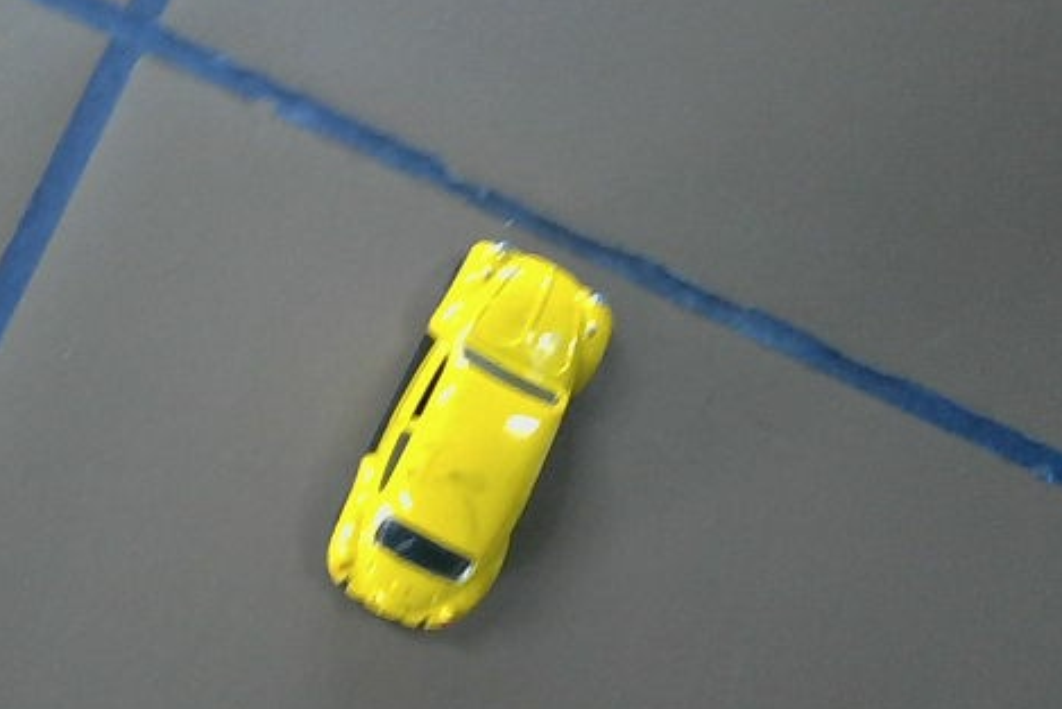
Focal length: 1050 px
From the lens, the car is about 0.288 m away.
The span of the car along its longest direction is 0.108 m.
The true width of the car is 0.045 m.
